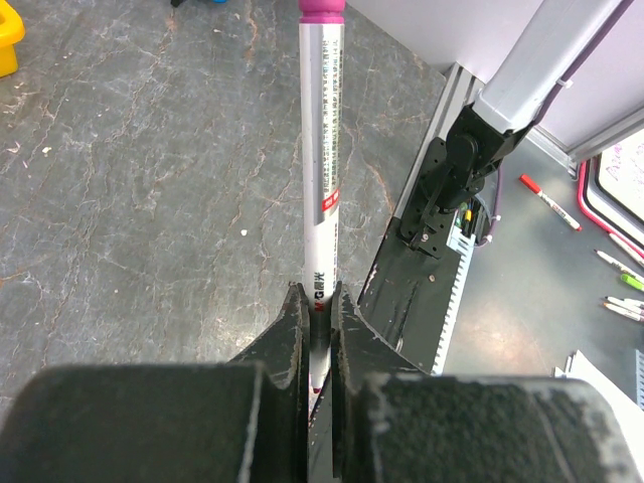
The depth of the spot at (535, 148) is 71.8 centimeters.
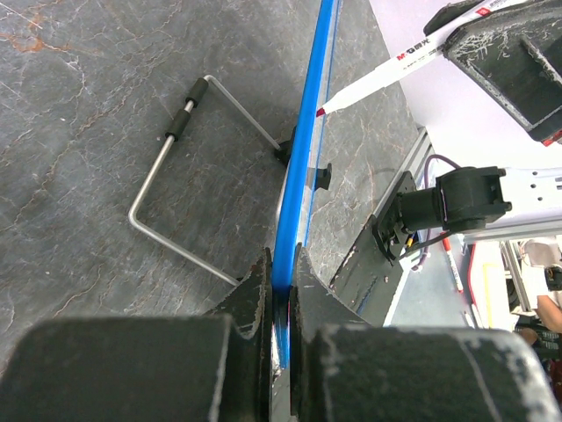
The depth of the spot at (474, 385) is 3.0 centimeters.
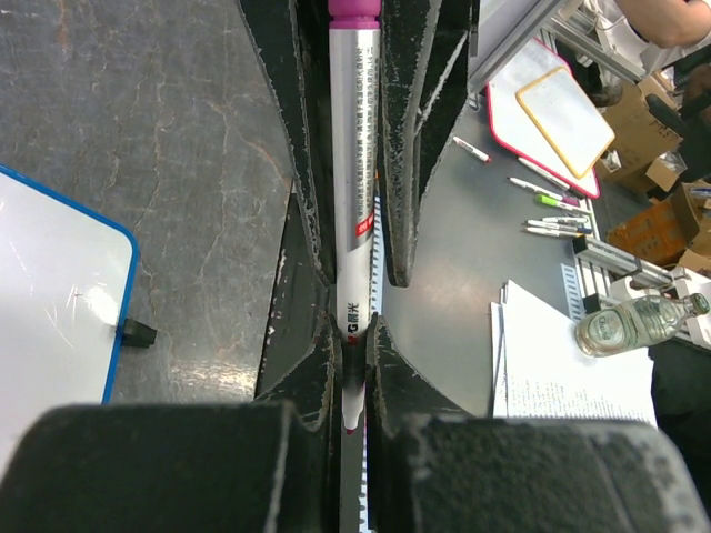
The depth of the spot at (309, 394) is 8.2 centimeters.
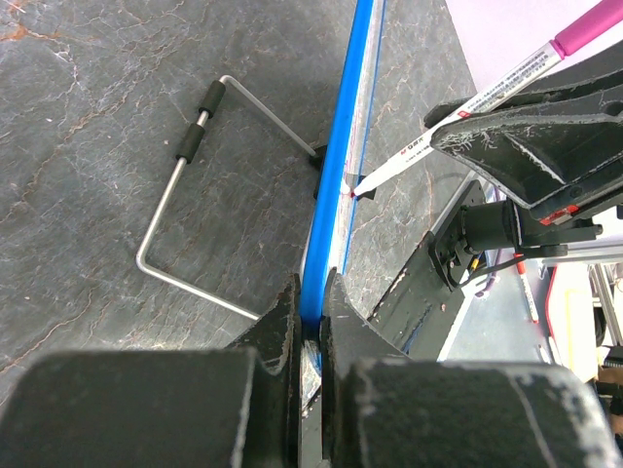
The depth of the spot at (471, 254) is 52.0 centimeters.
